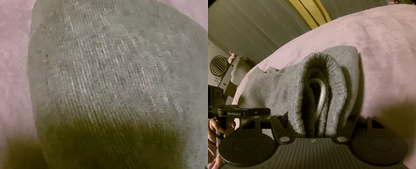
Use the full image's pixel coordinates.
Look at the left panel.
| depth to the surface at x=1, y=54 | 19.0cm |
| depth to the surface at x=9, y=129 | 15.7cm |
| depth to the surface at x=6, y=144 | 15.1cm |
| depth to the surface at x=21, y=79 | 17.9cm |
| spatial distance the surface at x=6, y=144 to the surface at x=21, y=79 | 5.2cm |
